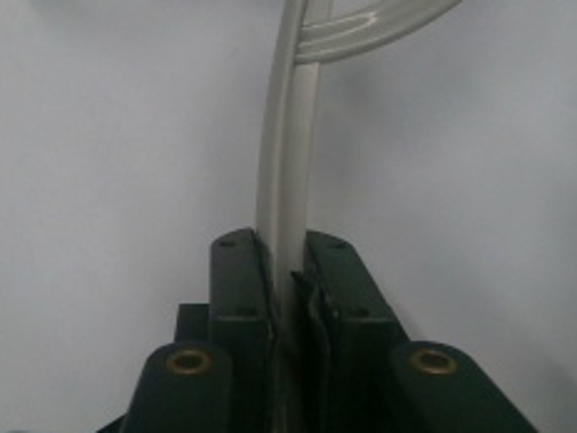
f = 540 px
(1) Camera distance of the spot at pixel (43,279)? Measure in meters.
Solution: ~0.131 m.
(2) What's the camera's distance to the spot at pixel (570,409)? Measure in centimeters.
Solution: ~12.3 cm.
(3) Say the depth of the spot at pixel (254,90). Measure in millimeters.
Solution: ~154 mm.
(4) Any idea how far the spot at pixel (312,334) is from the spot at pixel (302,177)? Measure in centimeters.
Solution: ~2.6 cm.
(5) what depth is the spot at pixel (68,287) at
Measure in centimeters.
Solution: ~13.0 cm.
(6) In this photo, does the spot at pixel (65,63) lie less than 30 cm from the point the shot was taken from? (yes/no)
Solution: Yes.
